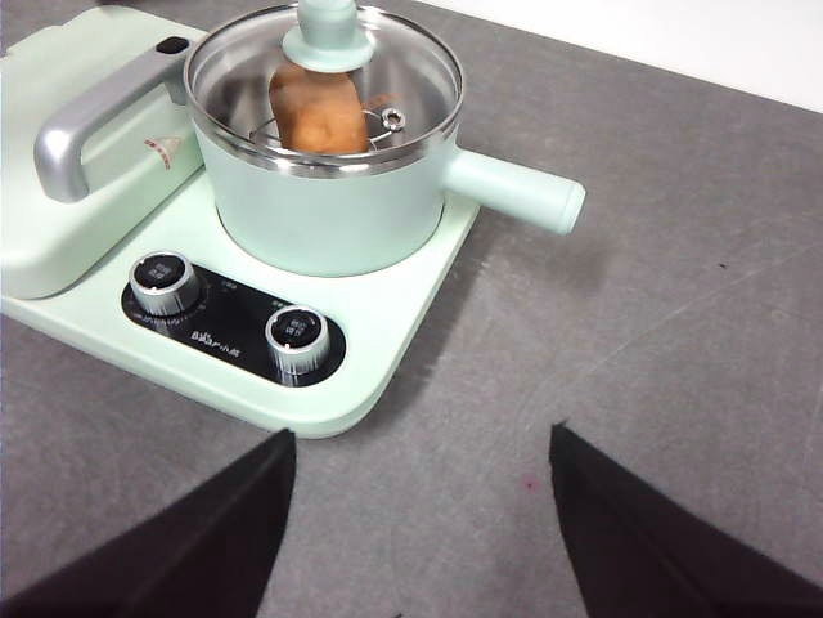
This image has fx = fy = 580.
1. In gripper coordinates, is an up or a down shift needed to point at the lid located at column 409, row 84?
up
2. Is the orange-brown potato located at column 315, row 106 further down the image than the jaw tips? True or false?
False.
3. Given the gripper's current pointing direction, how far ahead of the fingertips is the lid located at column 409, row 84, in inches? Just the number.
11.9
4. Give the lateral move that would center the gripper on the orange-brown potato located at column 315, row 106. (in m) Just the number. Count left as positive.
0.062
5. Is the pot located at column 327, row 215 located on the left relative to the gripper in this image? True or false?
True.
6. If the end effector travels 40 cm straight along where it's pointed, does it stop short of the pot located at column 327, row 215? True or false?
False.
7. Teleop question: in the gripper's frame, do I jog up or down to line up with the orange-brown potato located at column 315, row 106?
up
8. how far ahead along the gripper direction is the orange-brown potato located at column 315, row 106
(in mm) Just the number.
251
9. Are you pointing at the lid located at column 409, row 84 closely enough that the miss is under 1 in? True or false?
False.
